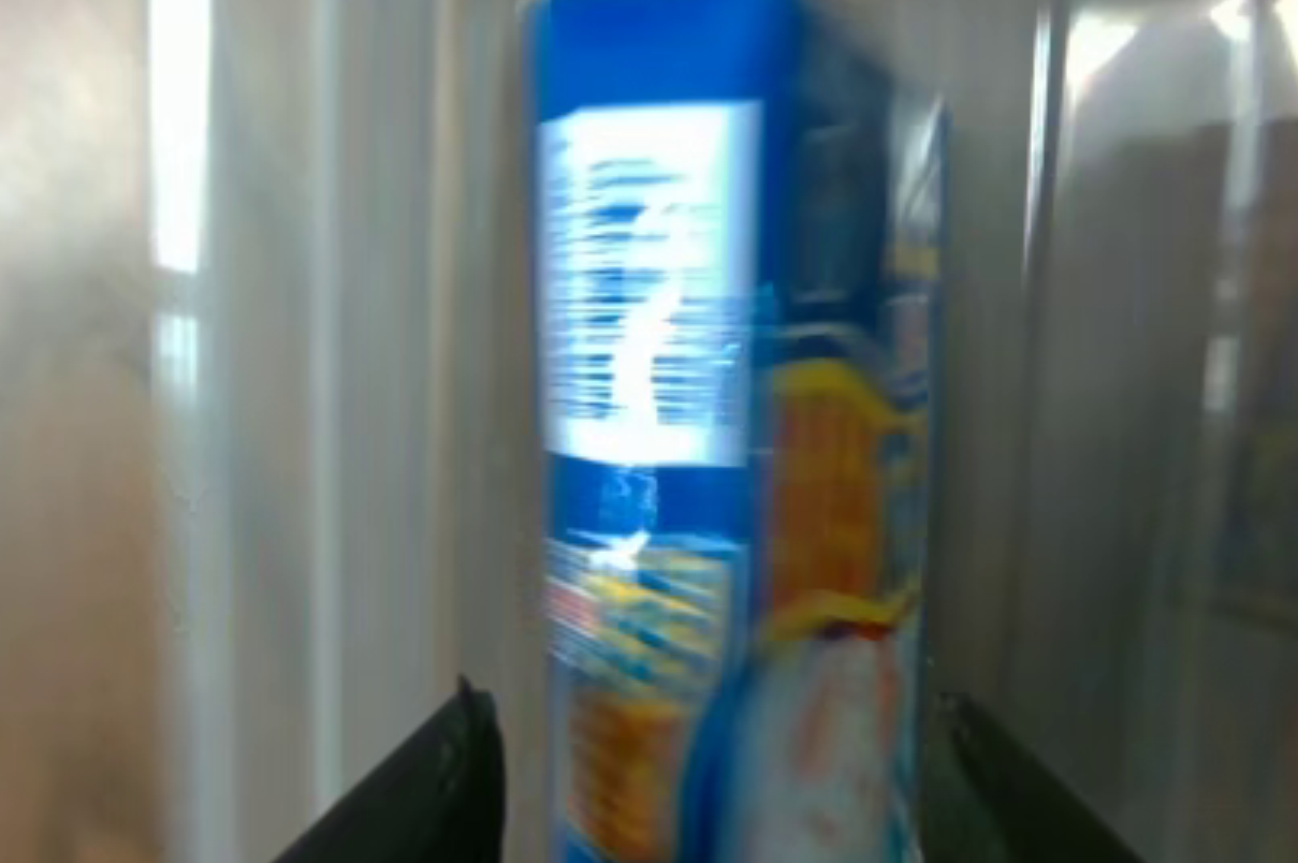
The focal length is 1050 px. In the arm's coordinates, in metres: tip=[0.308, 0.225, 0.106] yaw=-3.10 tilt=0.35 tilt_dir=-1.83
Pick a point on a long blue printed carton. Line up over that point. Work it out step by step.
Long blue printed carton: at (681, 426)
Going straight down, the gripper lands at: (651, 514)
Offset right in the picture ~ -0.005 m (measured parallel to the ground, though from here the point appears right of the landing spot)
Offset up in the picture ~ 0.034 m
Picture right, in the arm's axes = (cos(yaw), sin(yaw)) = (cos(-3.10), sin(-3.10)) = (-0.999, -0.042)
Picture up, in the arm's axes = (-sin(yaw), cos(yaw)) = (0.042, -0.999)
Move = offset right * picture right + offset up * picture up = -0.005 * (-0.999, -0.042) + 0.034 * (0.042, -0.999) = (0.006, -0.034) m
New position = tip + move = (0.308, 0.225) + (0.006, -0.034) = (0.314, 0.191) m
Length of the move = sqrt(0.006**2 + (-0.034)**2) = 0.035 m
Already lined up (within 0.02 m)? 0.035 >= 0.02, so no
